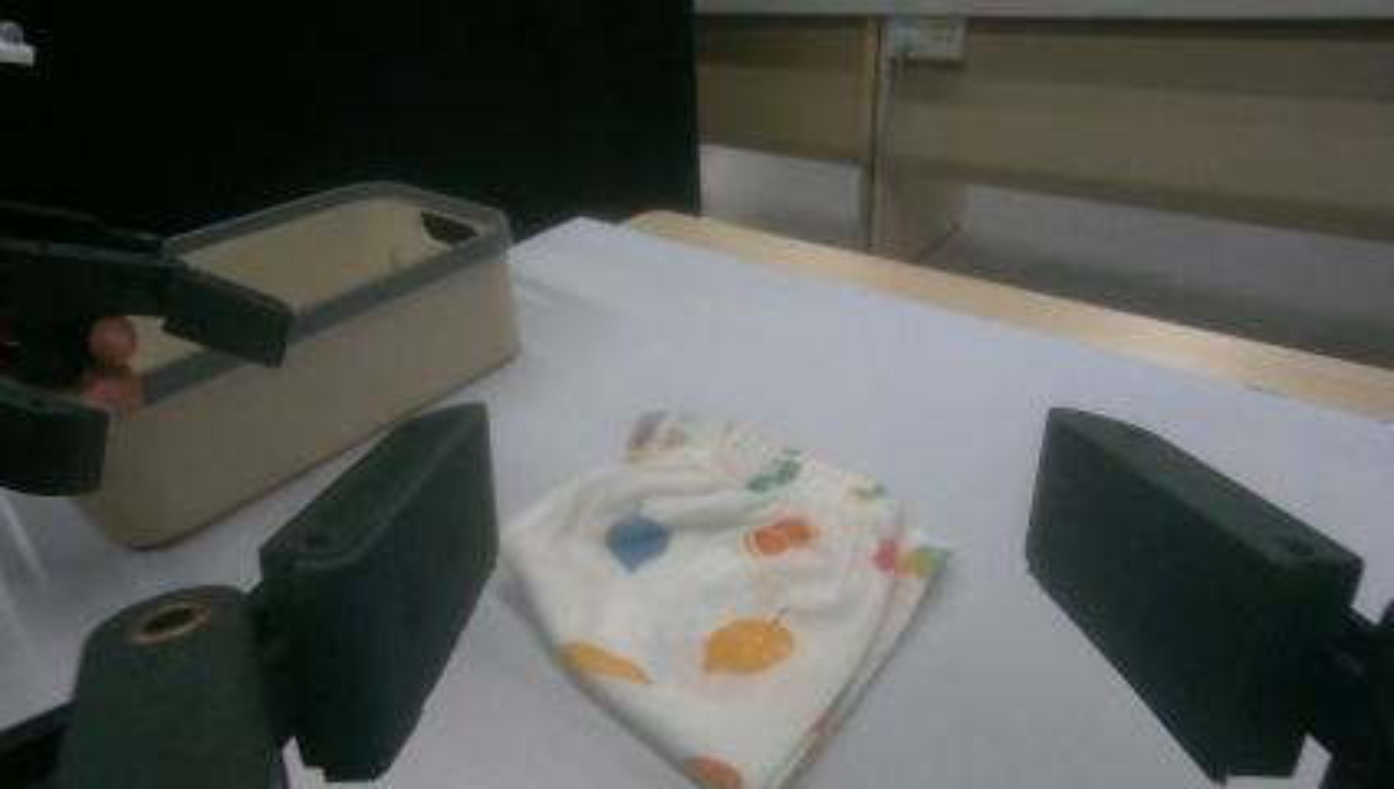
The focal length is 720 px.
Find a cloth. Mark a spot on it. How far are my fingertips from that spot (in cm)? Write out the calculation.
Where the fingertips would meet: at (752, 436), depth ~ 11.2 cm
Cloth: at (724, 567), depth ~ 29.6 cm
Ahead = object depth - fingertip depth = 29.6 - 11.2 = 18.4 cm
Right of the fingertips ~ 0.3 cm
Down from the fingertips ~ 6.5 cm
Straight-line distance = sqrt(ahead**2 + right**2 + down**2) = sqrt(18.4**2 + 0.3**2 + 6.5**2) = 19.5 cm
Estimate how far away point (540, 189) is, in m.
1.251
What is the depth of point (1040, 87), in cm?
145.4
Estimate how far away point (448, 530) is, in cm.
8.1
